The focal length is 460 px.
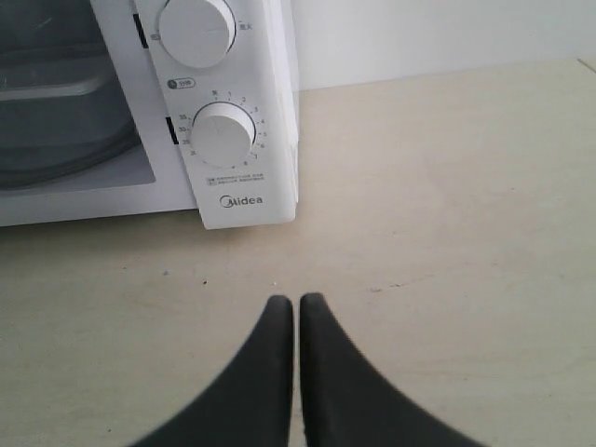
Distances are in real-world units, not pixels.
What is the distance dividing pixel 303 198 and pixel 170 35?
8.49 inches

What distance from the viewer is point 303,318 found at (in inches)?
3.98

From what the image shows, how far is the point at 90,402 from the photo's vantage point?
0.303 m

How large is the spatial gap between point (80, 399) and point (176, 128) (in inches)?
7.73

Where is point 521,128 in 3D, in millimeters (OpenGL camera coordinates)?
(252, 84, -518)

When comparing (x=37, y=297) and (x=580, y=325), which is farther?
(x=37, y=297)

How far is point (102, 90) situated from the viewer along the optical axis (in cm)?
45.8

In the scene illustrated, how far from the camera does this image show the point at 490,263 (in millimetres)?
360

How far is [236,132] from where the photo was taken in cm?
32.7

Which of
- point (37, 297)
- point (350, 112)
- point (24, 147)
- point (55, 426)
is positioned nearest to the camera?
point (55, 426)

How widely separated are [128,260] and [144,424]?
0.165 m

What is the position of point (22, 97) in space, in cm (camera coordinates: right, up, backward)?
(-26.2, 10.2, -44.4)

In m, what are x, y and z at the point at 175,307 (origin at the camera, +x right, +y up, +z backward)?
(-0.095, -0.082, -0.362)

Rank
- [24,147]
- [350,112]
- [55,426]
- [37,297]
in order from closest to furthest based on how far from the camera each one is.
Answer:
[55,426]
[37,297]
[24,147]
[350,112]

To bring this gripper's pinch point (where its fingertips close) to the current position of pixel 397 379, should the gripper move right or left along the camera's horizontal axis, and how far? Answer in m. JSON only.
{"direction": "right", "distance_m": 0.064}

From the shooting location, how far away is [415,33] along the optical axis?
633 mm

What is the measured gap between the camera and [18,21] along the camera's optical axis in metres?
0.524

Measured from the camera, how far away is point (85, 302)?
378 millimetres

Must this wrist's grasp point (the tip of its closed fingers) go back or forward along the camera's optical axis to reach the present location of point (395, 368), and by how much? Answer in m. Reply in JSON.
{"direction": "forward", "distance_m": 0.176}

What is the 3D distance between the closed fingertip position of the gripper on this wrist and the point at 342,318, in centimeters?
22.1

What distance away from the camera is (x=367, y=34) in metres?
0.634

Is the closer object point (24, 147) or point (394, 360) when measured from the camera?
point (394, 360)

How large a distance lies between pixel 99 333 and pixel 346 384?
32.4cm

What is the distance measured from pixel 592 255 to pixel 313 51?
0.439 meters

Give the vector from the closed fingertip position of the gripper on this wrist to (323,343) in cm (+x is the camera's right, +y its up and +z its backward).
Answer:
(0.6, 0.5, 3.1)

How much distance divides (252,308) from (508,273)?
0.641ft
